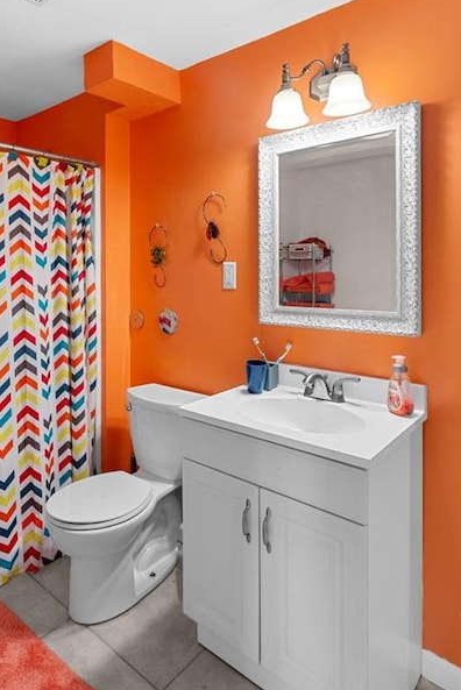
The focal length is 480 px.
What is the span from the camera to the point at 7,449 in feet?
7.04

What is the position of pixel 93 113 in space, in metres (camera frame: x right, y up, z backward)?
(-0.74, 1.25, -2.41)

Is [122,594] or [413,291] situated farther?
[122,594]

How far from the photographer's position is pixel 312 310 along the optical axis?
6.29 feet

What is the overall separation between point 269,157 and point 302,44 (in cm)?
45

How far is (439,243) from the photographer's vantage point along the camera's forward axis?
5.31 feet

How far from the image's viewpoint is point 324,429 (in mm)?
1804

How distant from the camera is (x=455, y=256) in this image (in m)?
1.59

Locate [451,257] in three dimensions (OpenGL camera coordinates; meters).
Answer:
(0.70, 0.29, -1.60)

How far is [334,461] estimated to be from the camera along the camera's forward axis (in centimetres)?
139

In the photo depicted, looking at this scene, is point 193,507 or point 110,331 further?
point 110,331

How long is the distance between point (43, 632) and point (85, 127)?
7.64ft

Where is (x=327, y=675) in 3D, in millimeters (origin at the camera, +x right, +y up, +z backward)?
(260, -907, -1524)

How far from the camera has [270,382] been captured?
1.98 meters

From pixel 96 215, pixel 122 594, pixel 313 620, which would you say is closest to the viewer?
pixel 313 620

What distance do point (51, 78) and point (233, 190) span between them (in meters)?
1.14

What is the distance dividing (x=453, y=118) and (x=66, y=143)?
6.62ft

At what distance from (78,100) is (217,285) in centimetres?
136

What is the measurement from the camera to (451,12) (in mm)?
1487

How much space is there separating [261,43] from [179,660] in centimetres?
236

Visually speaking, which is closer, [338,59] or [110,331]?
[338,59]

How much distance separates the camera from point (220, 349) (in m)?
2.24

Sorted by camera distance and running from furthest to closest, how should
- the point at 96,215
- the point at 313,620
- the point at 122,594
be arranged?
the point at 96,215, the point at 122,594, the point at 313,620
